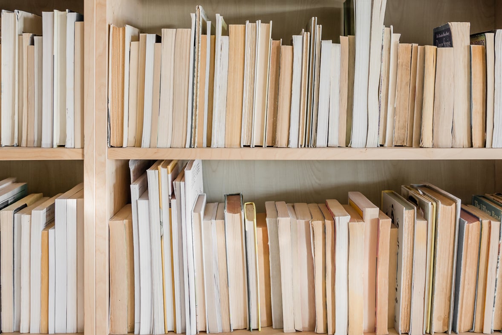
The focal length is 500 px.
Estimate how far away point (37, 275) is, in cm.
80.1
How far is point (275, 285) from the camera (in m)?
0.828
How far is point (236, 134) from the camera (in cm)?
79.4
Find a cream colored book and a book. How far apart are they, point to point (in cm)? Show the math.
Cream colored book: at (444, 99), depth ≈ 78.8 cm
Book: at (237, 261), depth ≈ 82.2 cm
Gap in the image plane ≈ 42.2 cm
Depth gap = 82.2 - 78.8 = 3.4 cm
Distance = sqrt(gap in the image plane^2 + depth gap^2) = sqrt(42.2^2 + 3.4^2) = 42.3 cm
